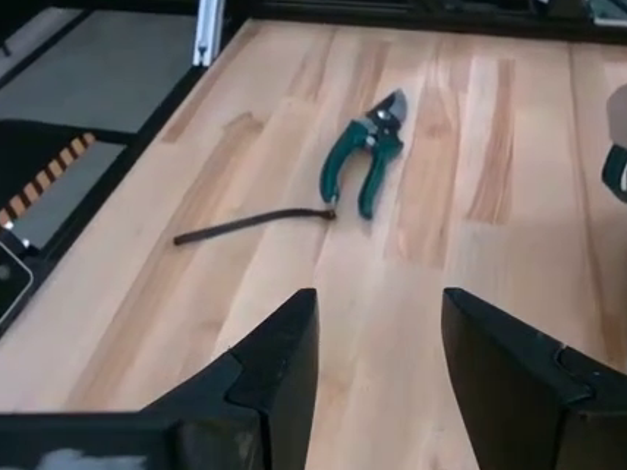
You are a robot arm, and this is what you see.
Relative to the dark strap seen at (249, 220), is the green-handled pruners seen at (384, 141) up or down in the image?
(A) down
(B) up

(B) up

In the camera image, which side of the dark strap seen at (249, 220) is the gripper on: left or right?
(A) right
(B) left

(A) right

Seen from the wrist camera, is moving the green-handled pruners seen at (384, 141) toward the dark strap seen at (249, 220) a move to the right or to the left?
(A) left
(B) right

(A) left

